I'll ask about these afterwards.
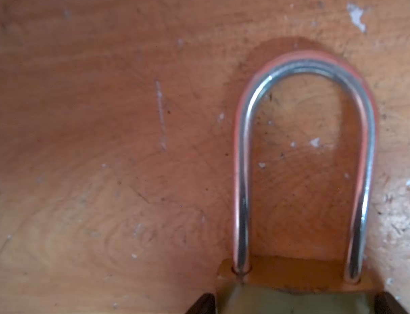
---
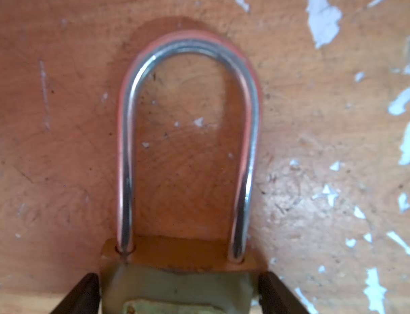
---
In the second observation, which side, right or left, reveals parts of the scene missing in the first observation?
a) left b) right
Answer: b)
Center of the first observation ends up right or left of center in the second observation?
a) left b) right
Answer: a)
